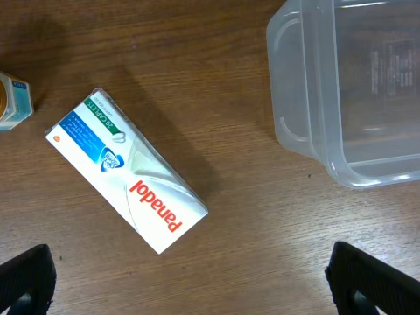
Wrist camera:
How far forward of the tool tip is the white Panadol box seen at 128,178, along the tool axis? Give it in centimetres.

10.6 centimeters

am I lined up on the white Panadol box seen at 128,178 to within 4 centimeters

No

